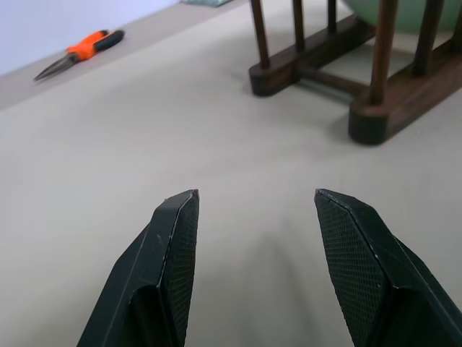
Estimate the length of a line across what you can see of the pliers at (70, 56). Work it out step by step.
True size ≈ 13.3 cm
Endpoints: (41, 72), (120, 30)
Size in pixels = √((120 − 41)² + (72 − 30)²) = 89 px
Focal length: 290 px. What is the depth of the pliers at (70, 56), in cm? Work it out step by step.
Depth = focal length × true size / size in pixels = 290 × 13.3 / 89 = 43.3 cm
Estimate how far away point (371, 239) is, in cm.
6.8
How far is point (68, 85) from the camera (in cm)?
35.9
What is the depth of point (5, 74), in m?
0.473
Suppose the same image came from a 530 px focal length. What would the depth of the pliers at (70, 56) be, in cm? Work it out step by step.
Depth = focal length × true size / size in pixels = 530 × 13.3 / 89 = 79.2 cm
